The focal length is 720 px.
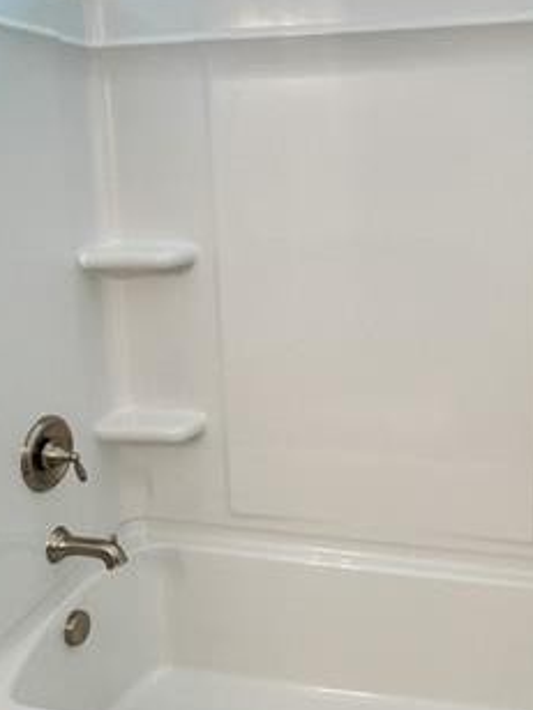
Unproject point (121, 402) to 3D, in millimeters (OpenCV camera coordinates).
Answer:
(-370, 113, 1956)

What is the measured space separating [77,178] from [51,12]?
14.4 inches

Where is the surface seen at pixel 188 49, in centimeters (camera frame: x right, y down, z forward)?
(-18, -72, 164)

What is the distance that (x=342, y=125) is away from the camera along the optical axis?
1.58 m

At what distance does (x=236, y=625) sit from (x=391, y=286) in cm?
98

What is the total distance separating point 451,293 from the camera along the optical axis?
1.60m

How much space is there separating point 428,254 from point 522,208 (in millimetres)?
231

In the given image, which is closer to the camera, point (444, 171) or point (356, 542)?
point (444, 171)

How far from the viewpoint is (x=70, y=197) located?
67.2 inches

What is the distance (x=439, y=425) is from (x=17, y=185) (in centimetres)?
108

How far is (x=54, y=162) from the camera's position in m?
1.64

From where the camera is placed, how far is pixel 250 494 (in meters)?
1.90

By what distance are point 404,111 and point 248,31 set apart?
39cm

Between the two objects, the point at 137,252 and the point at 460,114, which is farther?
the point at 137,252

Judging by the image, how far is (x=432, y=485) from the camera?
174cm

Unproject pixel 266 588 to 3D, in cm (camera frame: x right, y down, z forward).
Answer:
(1, 59, 190)

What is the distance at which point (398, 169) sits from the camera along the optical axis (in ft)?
5.12

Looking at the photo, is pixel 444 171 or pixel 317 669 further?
pixel 317 669

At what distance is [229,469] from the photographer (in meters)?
1.90

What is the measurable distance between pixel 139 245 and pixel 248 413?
50cm

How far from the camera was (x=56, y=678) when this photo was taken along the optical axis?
5.33ft
